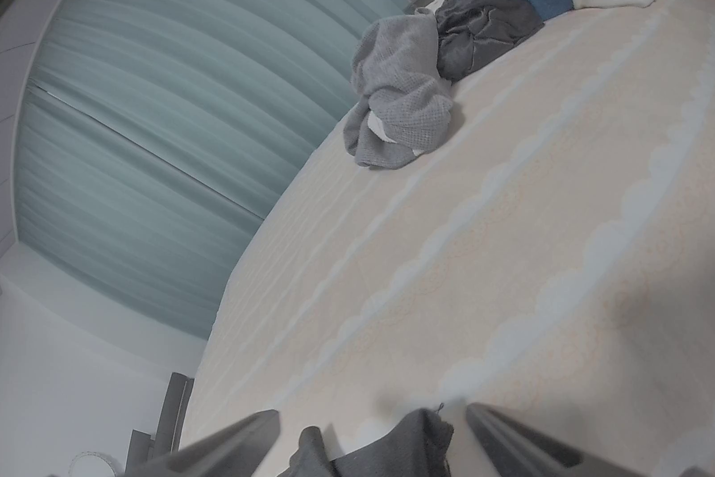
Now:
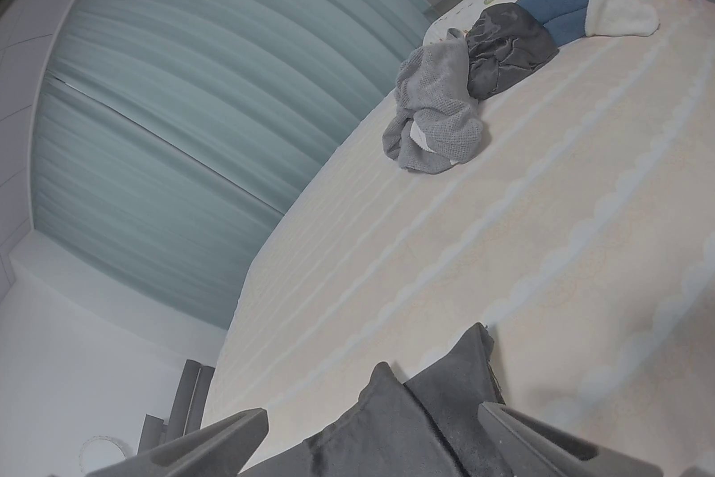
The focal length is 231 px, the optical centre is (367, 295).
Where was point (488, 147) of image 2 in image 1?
[460, 130]
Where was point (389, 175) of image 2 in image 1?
[351, 175]
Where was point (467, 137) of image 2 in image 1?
[430, 117]
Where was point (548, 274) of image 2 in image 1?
[550, 320]
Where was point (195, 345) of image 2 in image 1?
[179, 358]
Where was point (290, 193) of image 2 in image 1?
[272, 199]
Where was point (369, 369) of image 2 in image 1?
[298, 432]
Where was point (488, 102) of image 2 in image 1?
[462, 82]
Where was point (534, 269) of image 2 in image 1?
[526, 308]
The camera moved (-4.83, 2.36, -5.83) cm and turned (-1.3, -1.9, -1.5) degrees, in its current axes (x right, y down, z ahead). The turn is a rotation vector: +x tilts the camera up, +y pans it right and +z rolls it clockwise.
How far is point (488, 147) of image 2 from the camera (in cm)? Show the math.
In image 1: (460, 130)
Lens distortion: too large to triangulate
Depth ≈ 22.2 cm
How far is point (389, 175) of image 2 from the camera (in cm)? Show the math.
In image 1: (351, 175)
Lens distortion: too large to triangulate
Depth ≈ 38.0 cm
